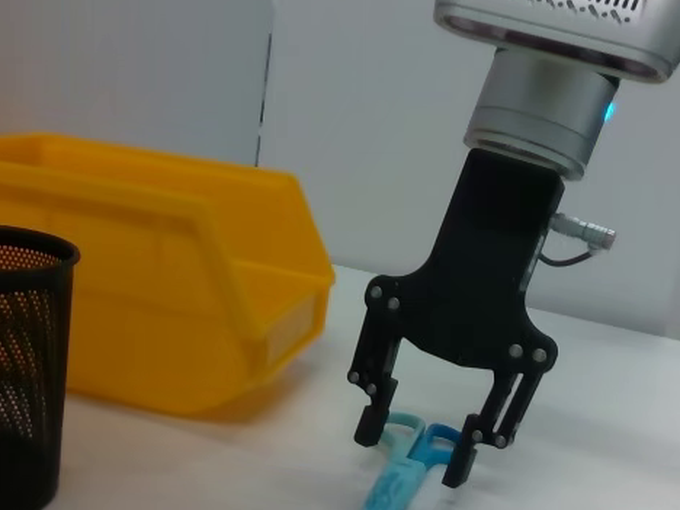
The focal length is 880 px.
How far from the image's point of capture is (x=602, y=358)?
2.237 ft

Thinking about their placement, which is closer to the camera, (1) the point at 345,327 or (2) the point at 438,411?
(2) the point at 438,411

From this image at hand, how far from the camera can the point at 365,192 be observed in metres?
0.86

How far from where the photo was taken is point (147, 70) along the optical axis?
27.17 inches

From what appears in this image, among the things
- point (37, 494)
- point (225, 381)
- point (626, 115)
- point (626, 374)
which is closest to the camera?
point (37, 494)

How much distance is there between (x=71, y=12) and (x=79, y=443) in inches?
12.35

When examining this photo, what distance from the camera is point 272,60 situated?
863 mm

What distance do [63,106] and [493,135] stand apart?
353mm

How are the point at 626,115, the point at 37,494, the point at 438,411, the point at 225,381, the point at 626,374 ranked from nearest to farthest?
the point at 37,494, the point at 225,381, the point at 438,411, the point at 626,374, the point at 626,115

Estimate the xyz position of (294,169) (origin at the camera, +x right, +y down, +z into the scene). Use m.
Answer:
(-0.045, -0.085, 0.876)

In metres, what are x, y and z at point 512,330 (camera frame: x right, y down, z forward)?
(0.073, 0.032, 0.381)

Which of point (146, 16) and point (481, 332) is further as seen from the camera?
point (146, 16)

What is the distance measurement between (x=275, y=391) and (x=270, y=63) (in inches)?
17.24

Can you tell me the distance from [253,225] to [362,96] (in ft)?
1.06

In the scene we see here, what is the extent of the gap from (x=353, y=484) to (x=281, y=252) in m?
0.18

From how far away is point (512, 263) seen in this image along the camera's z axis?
37.8 cm

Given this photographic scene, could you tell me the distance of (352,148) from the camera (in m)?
0.85

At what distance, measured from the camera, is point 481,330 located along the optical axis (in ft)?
1.26

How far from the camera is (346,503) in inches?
15.81

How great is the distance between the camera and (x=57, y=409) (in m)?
0.36

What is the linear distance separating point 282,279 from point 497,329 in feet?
0.65

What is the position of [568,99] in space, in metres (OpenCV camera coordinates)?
(0.091, -0.062, 0.358)
